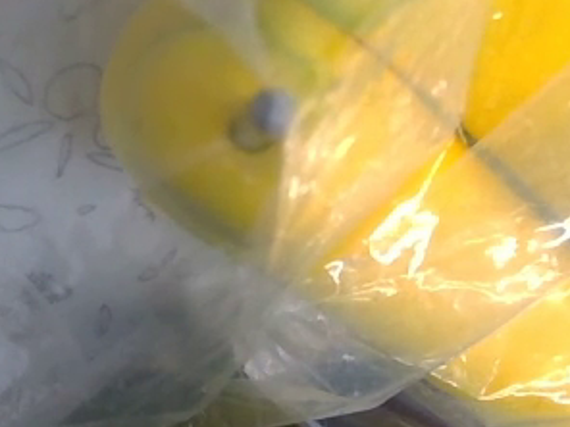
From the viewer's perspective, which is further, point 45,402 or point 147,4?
point 45,402

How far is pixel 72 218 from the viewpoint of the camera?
118 millimetres

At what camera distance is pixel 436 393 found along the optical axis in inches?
4.93

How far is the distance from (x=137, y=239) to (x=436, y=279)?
4.9 cm

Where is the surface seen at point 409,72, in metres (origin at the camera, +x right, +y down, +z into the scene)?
(0.016, -0.018, 0.102)

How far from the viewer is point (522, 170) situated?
115mm

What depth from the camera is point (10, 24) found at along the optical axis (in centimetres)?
9.5

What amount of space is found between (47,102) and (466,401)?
0.082 meters

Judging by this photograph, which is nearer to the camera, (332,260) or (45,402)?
(332,260)

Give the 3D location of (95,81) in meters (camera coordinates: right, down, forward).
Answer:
(-0.027, -0.019, 0.105)

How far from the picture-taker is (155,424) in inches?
3.53

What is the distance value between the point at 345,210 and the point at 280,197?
0.40 inches

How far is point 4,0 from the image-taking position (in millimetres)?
92

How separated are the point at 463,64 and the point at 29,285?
0.075 meters

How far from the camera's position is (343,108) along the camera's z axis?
3.93 inches

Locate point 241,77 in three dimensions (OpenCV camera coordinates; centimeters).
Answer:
(-0.6, -1.7, 9.5)

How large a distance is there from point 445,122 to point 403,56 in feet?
0.043

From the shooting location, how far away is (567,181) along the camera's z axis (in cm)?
11.8

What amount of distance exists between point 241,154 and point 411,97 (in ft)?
0.080

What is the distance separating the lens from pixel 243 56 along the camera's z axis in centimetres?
9.5
